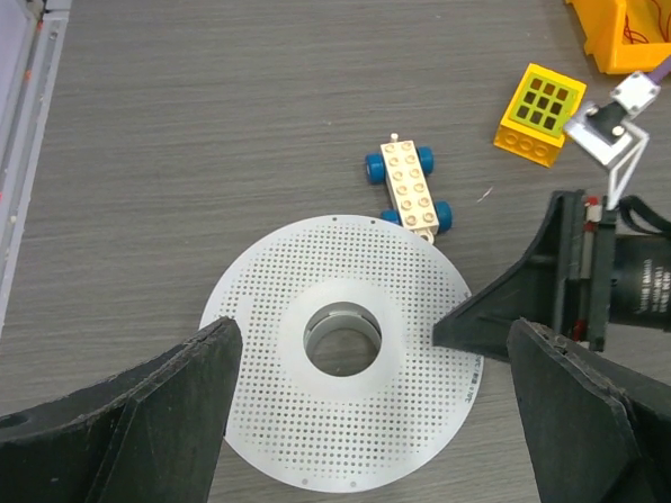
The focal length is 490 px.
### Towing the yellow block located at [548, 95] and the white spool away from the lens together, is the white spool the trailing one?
yes

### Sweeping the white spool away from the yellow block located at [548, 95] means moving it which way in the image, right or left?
left

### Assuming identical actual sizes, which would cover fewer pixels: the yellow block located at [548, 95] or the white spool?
the yellow block

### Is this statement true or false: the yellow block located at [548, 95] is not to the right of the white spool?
false

